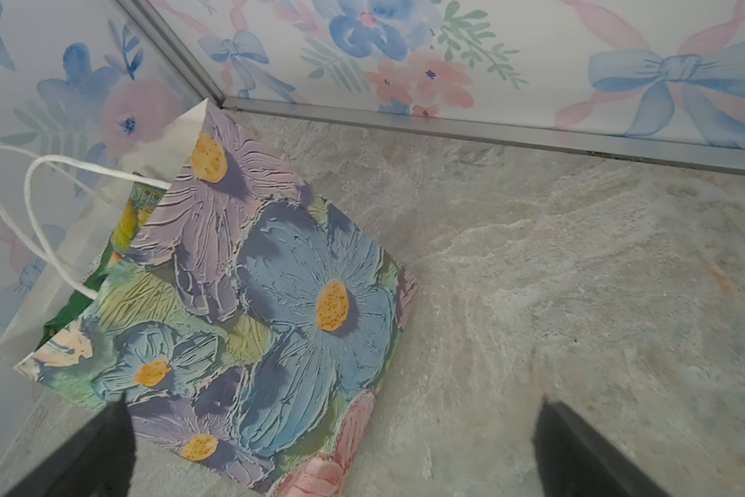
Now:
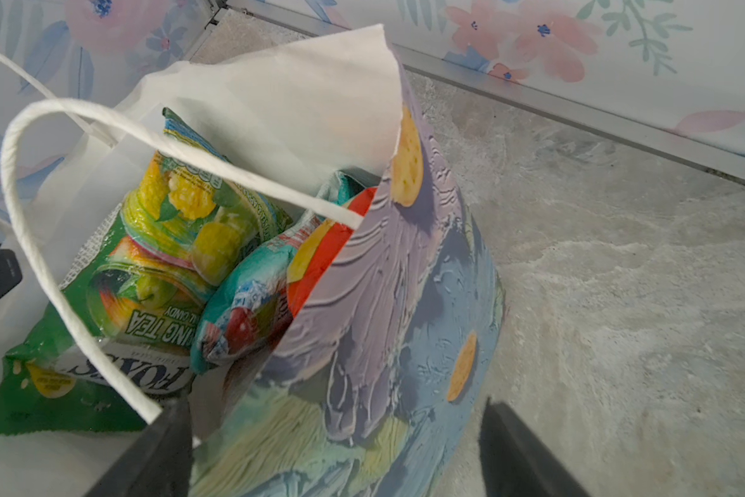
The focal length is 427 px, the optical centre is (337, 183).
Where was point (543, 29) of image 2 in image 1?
[430, 74]
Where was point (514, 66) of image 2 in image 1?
[426, 105]
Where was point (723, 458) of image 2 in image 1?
[596, 375]
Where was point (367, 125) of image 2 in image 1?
hidden
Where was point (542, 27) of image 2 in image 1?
[429, 72]
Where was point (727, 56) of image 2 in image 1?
[552, 63]
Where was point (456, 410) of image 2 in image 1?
[341, 345]
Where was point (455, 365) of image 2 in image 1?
[318, 302]
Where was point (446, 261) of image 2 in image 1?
[272, 222]
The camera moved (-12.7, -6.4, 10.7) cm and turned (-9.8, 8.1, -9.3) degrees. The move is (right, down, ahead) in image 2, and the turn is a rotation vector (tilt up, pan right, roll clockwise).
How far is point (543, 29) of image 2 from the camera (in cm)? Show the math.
Match in image 1: (430, 74)
Lens distortion: small, but non-square pixels can throw off triangulation
Depth by eye: about 40.2 cm
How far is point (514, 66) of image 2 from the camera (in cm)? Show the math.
Match in image 1: (426, 105)
Lens distortion: small
Corrected for the turn = (426, 105) rotated by (9.8, -8.1, 9.3) degrees = (385, 40)
Shift in x = 385 - 514 = -129 px
Pixels from centre = 385 - 337 = 48 px
Depth = (focal length * move right - pixels from centre * move ahead) / shift = (427 * (-12.7) - 48 * 10.7) / (-129) = (-5422.9 - 513.6) / (-129) = -5936.5 / (-129) = 46.0 cm
